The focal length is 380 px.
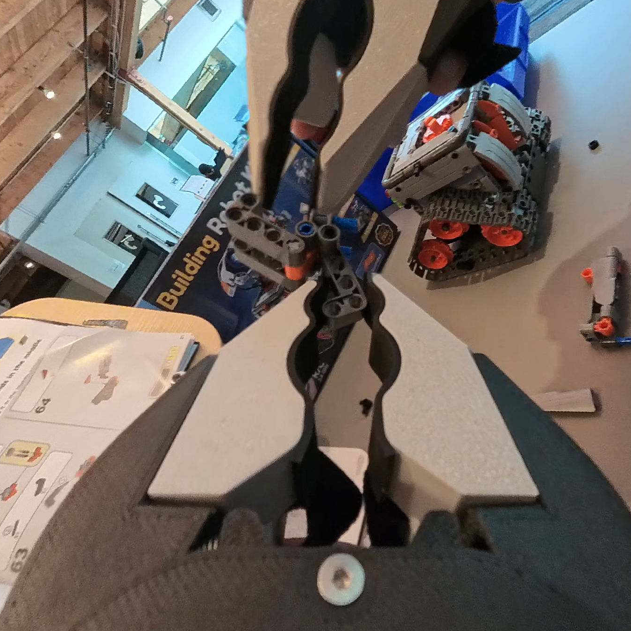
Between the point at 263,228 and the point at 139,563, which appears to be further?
the point at 263,228

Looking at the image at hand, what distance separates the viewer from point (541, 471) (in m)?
0.063

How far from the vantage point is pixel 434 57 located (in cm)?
11.8

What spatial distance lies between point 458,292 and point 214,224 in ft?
0.880

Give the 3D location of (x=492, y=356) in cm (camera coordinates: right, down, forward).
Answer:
(14.3, 3.2, 29.1)

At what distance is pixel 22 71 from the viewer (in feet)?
15.416

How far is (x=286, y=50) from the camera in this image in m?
0.134

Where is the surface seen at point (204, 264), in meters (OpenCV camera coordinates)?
(-0.117, -0.055, 0.415)

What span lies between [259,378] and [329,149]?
86 millimetres

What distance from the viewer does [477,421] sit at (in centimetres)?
7.3

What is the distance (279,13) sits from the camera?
13.4 cm

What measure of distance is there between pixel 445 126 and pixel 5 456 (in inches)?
16.68

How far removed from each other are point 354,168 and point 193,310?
0.313 m

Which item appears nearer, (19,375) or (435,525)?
(435,525)

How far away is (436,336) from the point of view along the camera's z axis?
9.8 centimetres

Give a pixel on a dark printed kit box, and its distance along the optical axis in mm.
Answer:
[207, 258], 416 mm

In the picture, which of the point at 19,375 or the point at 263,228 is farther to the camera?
the point at 19,375

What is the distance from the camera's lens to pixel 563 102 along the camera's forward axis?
38.9 cm
